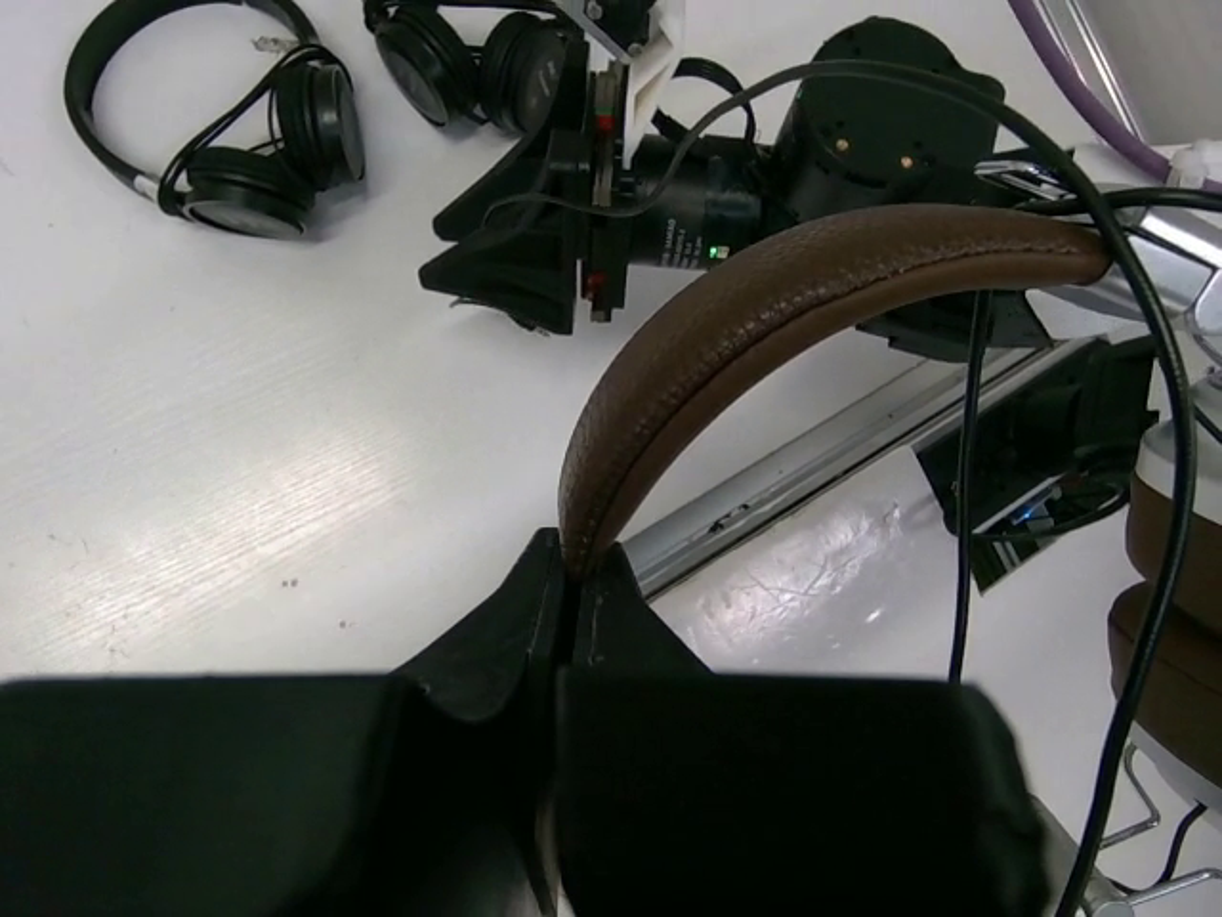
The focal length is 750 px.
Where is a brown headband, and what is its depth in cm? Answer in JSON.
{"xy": [846, 268], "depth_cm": 10.5}
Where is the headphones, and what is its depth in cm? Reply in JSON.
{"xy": [249, 191], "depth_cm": 40.2}
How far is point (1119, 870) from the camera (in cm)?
57.7
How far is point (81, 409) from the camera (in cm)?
43.2
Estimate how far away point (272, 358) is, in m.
0.458
